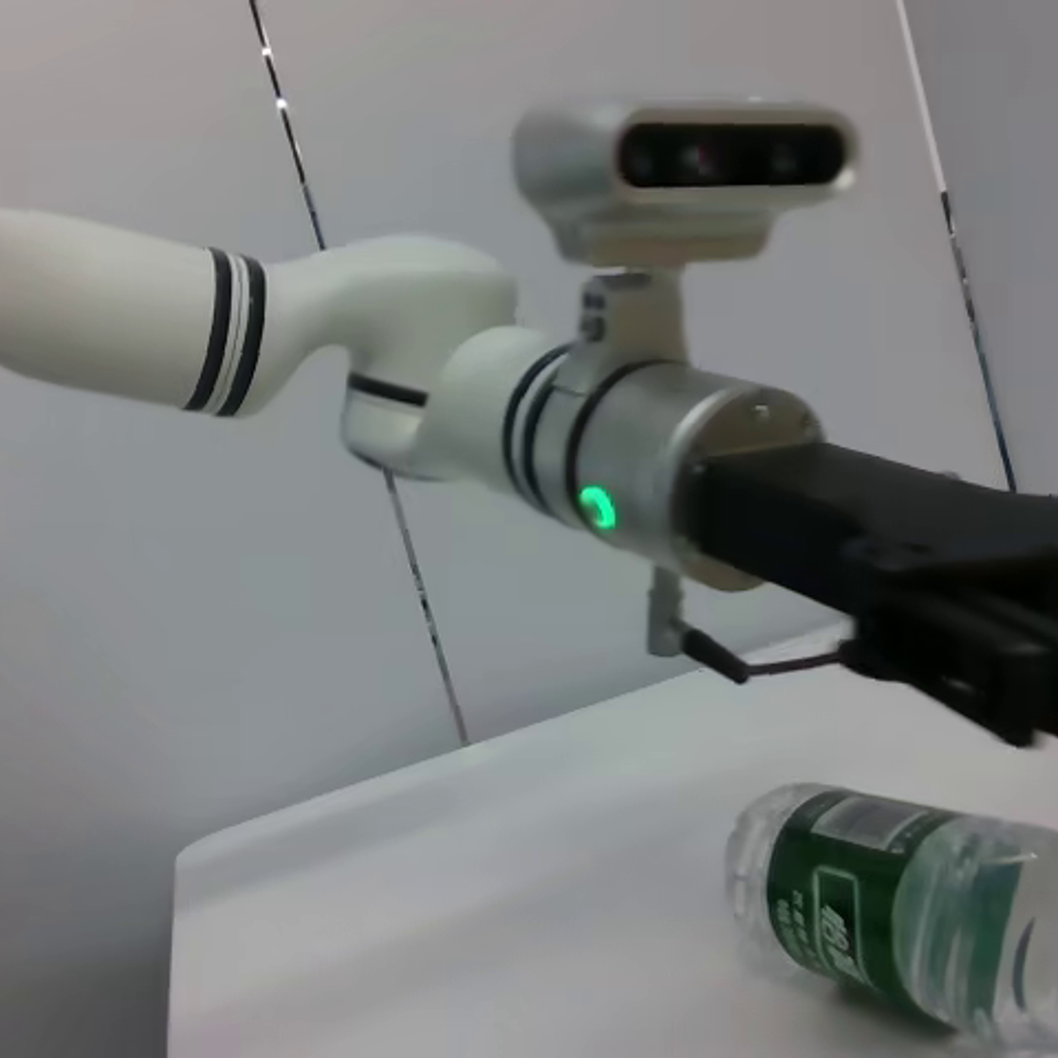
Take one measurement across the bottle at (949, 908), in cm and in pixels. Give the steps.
Physical size ≈ 5.5 cm
Edge pixels: (929, 1014), (968, 815)
Apparent size = √((968 - 929)² + (1014 - 815)²) = 203 px
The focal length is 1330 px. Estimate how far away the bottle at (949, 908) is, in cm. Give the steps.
Depth = focal length × physical size / apparent size = 1330 × 5.5 / 203 = 36.0 cm
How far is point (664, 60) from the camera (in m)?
0.844
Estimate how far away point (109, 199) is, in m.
0.797
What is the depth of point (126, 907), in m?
0.828
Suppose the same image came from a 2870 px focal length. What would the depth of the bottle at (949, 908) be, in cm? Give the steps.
Depth = focal length × physical size / apparent size = 2870 × 5.5 / 203 = 77.8 cm
